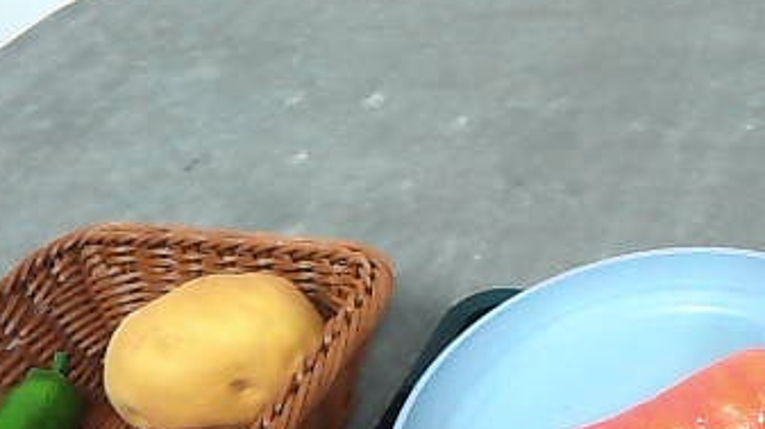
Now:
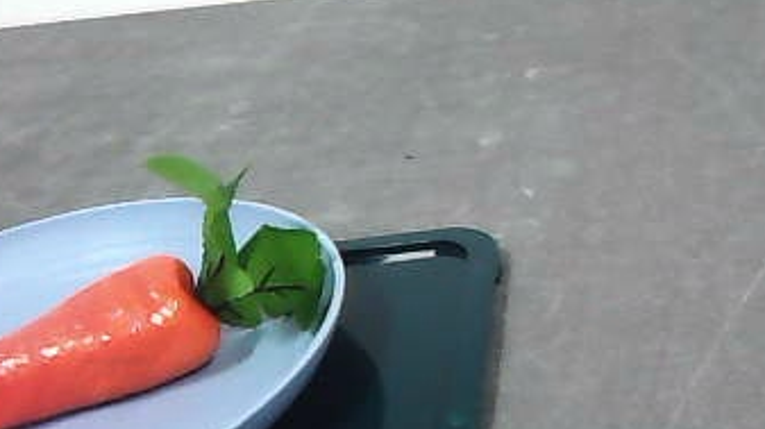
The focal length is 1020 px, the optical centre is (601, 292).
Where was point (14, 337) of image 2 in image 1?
[637, 416]
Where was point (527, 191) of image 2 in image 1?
out of view
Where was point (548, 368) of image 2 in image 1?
out of view
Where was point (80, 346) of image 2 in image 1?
out of view
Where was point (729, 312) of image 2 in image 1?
out of view
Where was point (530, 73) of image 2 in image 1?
out of view
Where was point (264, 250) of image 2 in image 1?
out of view
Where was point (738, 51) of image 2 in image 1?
out of view
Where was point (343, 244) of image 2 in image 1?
out of view
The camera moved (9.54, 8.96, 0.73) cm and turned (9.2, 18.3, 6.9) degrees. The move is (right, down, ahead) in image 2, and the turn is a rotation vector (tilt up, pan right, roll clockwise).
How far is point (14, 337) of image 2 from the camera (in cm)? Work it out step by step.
In image 1: (637, 416)
Lens distortion: small
With the camera's turn undone = (637, 416) rotated by (-9.2, -18.3, -6.9) degrees = (325, 611)
Parallax in x = 325 - 14 = 311 px
Pixels from centre = 325 - 601 = -276 px
Depth = (focal length * move right - pixels from centre * move ahead) / parallax = (1020 * 9.54 - (-276) * 0.73) / 311 = (9730.8 - (-201.48)) / 311 = 9932.28 / 311 = 31.9 cm
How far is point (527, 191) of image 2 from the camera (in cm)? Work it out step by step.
In image 1: out of view, so can't triangulate
Depth by eye ≈ 45.0 cm
